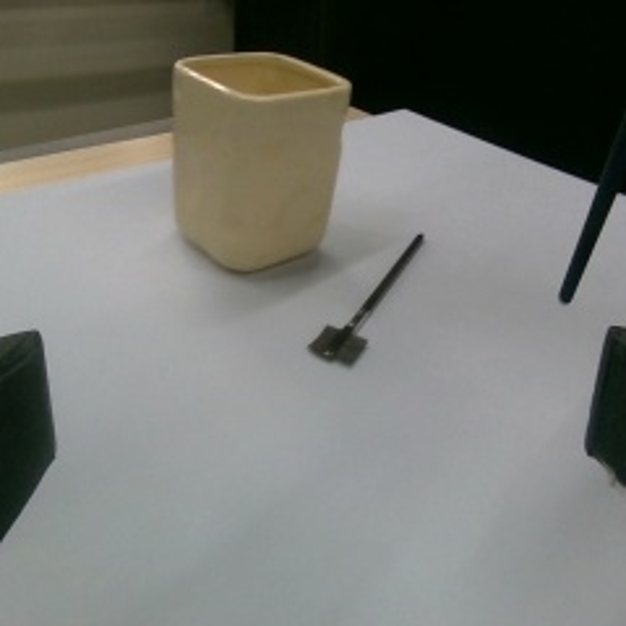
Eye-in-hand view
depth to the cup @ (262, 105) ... 28.3 centimetres
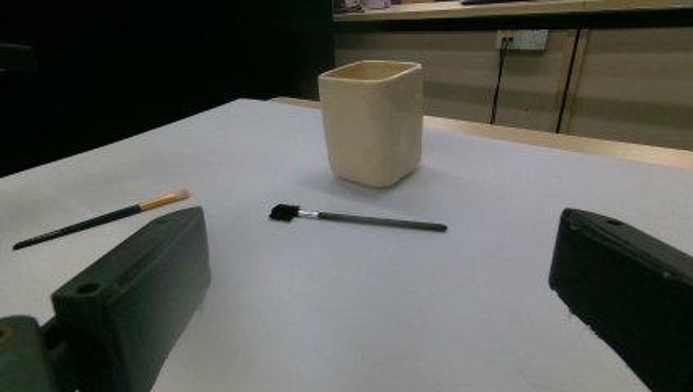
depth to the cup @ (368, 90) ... 30.4 centimetres
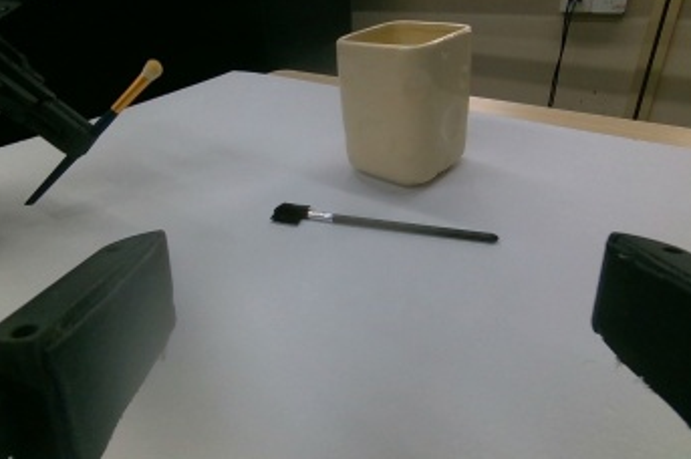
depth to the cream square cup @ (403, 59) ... 28.9 centimetres
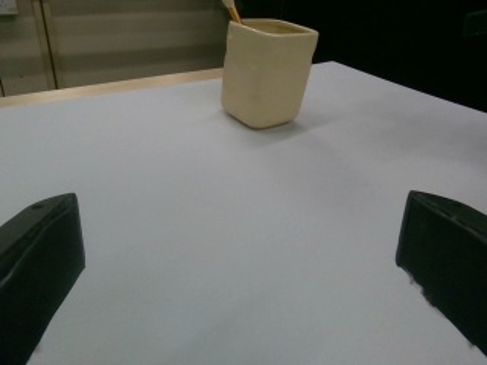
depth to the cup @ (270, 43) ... 33.7 centimetres
